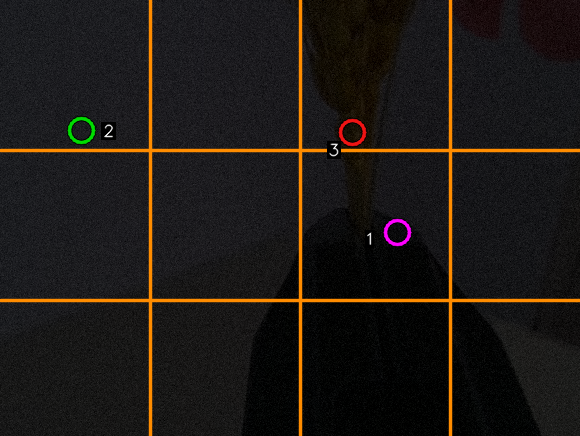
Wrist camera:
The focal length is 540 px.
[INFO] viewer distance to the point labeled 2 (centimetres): 56.2
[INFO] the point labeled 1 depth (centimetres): 8.3
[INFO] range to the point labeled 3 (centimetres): 8.9
